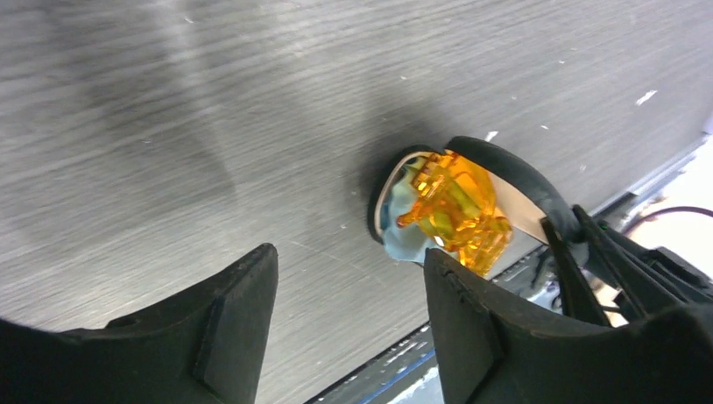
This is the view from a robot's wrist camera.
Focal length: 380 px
(1) In this photo, does the spot at pixel (71, 194) lie less than 5 centimetres from the point the shot was taken from? Reply YES or NO.
Solution: NO
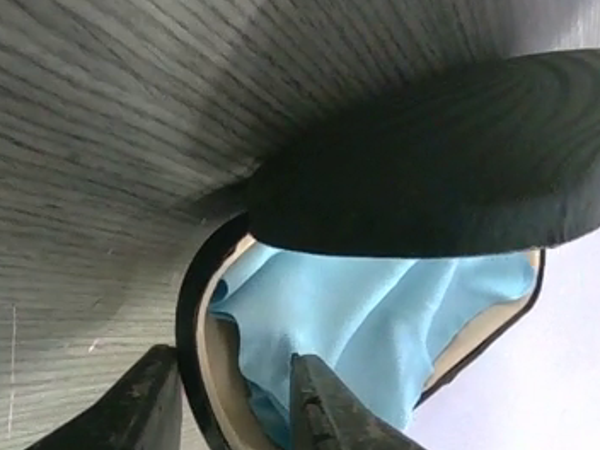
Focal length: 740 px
(2) In this photo, does the spot at pixel (292, 128) lie less than 10 centimetres from the point the shot was taken from? Reply YES or NO.
Solution: NO
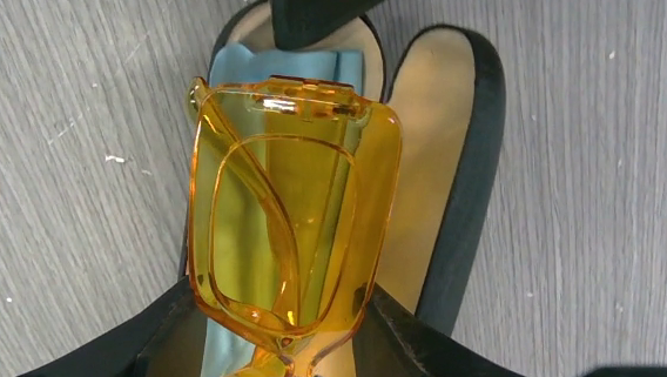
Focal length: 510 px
(3) In this photo, does the spot at pixel (68, 137) lie less than 36 centimetres from the point the shot was taken from? Reply YES or NO.
Solution: YES
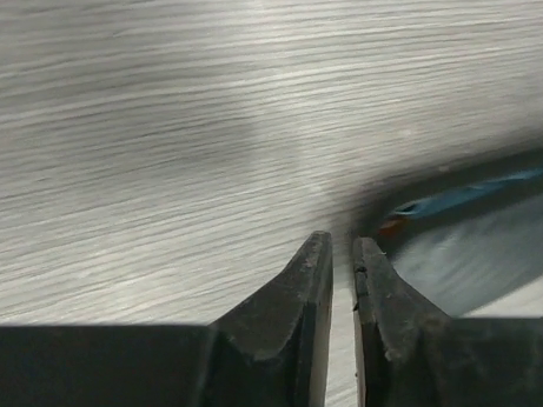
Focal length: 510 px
(4) In this photo, does the spot at pixel (277, 73) lie less than 8 centimetres from the point the shot was taken from? Reply YES or NO.
Solution: NO
